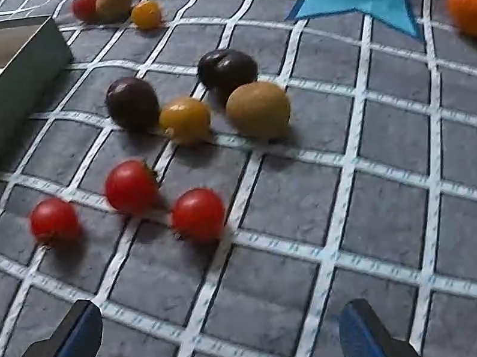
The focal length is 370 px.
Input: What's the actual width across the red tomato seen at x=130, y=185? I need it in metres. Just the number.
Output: 0.022
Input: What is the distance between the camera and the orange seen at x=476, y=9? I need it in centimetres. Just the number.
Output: 15.6
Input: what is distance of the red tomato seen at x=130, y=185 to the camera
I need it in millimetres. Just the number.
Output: 141
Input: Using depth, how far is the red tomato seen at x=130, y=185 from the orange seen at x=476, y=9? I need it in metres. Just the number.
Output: 0.219
